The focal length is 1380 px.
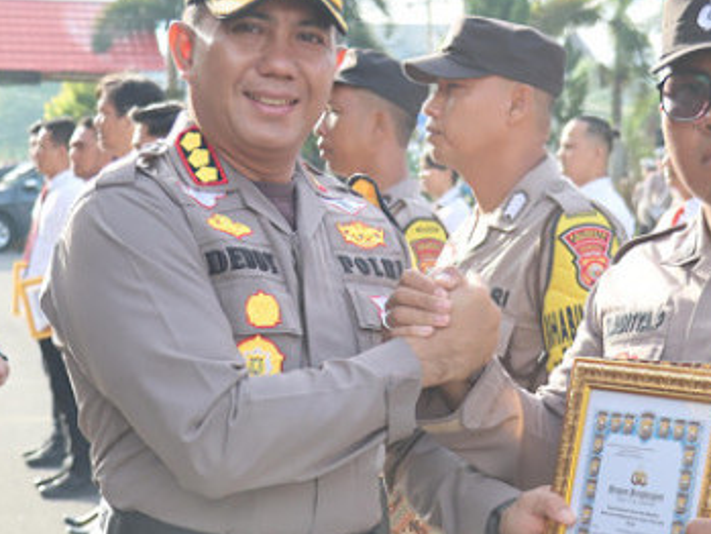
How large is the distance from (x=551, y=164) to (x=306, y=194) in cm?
139

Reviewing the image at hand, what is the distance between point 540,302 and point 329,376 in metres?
1.39

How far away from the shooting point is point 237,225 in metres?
2.35

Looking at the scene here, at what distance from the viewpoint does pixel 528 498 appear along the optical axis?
7.40 ft

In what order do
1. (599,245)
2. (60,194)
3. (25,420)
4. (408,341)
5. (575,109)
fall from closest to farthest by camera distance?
(408,341) < (599,245) < (60,194) < (25,420) < (575,109)

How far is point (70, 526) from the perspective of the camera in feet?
25.1

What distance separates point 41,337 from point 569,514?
7328 mm

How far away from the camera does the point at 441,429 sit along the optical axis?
247cm

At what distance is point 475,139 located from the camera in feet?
12.6

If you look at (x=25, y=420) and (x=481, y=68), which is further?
(x=25, y=420)

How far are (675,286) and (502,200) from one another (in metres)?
1.42

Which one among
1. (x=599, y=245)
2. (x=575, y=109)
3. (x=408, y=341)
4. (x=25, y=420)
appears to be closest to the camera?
(x=408, y=341)

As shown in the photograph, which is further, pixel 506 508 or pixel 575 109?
pixel 575 109

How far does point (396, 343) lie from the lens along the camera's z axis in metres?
2.24

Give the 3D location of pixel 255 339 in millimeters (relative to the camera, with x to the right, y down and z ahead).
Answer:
(-162, 118, 2281)

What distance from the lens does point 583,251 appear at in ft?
11.4

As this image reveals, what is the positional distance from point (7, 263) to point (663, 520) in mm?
24922

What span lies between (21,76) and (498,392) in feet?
113

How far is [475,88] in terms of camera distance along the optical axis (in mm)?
3826

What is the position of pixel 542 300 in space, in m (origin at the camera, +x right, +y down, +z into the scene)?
(0.47, 0.09, 3.45)

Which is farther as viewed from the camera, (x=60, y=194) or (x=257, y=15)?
(x=60, y=194)

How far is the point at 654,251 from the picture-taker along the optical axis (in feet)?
8.44

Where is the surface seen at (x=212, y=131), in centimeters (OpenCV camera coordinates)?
(-25, -24, 246)
